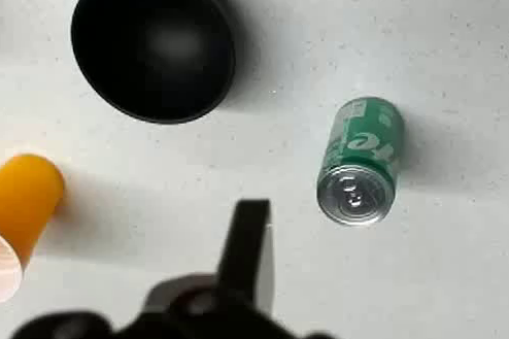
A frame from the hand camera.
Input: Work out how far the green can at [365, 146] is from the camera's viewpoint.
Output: 54 centimetres
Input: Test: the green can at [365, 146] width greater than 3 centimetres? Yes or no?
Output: yes
